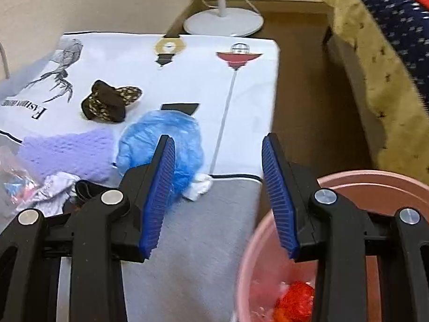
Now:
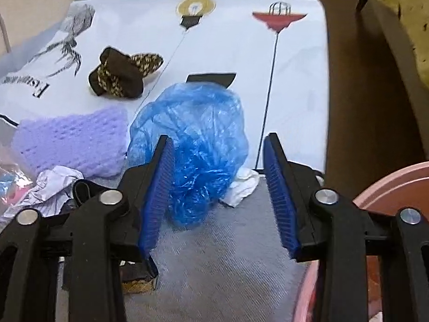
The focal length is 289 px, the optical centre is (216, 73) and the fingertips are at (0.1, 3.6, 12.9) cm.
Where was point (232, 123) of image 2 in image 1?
[191, 140]
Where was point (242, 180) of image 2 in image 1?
[199, 182]
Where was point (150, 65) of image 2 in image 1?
[131, 96]
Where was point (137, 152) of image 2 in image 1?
[123, 159]
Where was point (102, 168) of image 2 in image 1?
[95, 173]
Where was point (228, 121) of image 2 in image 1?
[189, 138]
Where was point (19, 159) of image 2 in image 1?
[27, 166]
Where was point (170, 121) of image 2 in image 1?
[147, 137]
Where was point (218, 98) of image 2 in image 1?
[181, 121]
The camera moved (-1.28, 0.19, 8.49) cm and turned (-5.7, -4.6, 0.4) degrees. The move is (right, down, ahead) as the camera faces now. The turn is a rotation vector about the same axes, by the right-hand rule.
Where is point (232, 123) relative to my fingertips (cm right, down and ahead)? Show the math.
Match in image 1: (191, 140)
Lens distortion: small
Without the rotation = (191, 140) rotated by (5.7, 4.6, -0.4) degrees = (215, 110)
Disparity in x = 215 − 232 = -17 px
Pixels from centre = 215 − 216 = -1 px
Depth = (focal length × move right − pixels from centre × move ahead) ÷ disparity = (289 × (-1.28) − (-1) × 8.49) ÷ (-17) = (-369.92 − (-8.49)) ÷ (-17) = -361.43 ÷ (-17) = 21.3 cm
Right of the camera = (x − centre x) × depth ÷ focal length = (232 − 216) × 21.3 ÷ 289 = 1.2 cm
Down from the camera = (y − centre y) × depth ÷ focal length = (123 − 73) × 21.3 ÷ 289 = 3.7 cm
Offset = (right, down, depth) − fingertips = (1.2, 3.7, 21.3) − (0.1, 3.6, 12.9) = (1.1, 0.1, 8.4) cm
Between the fingers? no
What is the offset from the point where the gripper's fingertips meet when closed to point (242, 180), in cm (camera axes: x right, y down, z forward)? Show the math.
Match in image 1: (199, 182)
Lens distortion: too large to triangulate
Depth by eye ≈ 20.8 cm
Right of the camera ≈ 2.0 cm
Down from the camera ≈ 8.1 cm
Offset = (right, down, depth) − fingertips = (2.0, 8.1, 20.8) − (0.1, 3.6, 12.9) = (1.9, 4.5, 7.9) cm
Between the fingers? no
